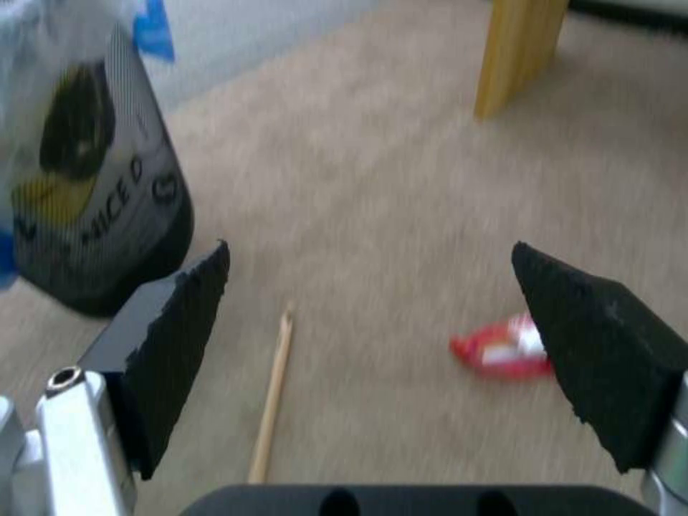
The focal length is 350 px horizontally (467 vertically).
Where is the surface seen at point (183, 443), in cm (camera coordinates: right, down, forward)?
(-17.4, 15.1, 37.8)

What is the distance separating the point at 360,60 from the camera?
0.93m

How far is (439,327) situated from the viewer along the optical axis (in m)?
0.45

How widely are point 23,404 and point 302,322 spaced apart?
0.34 m

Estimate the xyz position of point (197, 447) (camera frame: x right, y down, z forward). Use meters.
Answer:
(-0.157, 0.153, 0.376)

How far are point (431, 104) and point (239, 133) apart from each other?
0.42m

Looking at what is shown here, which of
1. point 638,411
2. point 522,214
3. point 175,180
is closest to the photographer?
point 638,411

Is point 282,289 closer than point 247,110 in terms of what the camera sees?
Yes

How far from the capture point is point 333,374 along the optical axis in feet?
1.37

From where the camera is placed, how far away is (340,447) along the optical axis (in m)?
0.37

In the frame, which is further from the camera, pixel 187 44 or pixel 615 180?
pixel 187 44

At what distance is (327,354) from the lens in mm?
432

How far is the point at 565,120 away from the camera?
71.6 centimetres

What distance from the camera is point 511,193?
1.938ft

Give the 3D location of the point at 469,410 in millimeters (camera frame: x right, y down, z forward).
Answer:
(140, 126, 384)

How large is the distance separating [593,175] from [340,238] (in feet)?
1.50

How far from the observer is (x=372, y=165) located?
2.133 feet

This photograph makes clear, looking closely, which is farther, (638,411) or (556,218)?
(556,218)

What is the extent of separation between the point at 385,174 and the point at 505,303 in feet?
0.90

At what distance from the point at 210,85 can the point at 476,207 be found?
0.70 m

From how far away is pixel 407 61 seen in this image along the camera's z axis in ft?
2.98

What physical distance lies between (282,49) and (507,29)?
0.62 meters

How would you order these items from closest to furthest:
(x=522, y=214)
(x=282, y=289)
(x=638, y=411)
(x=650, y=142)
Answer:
1. (x=638, y=411)
2. (x=282, y=289)
3. (x=522, y=214)
4. (x=650, y=142)
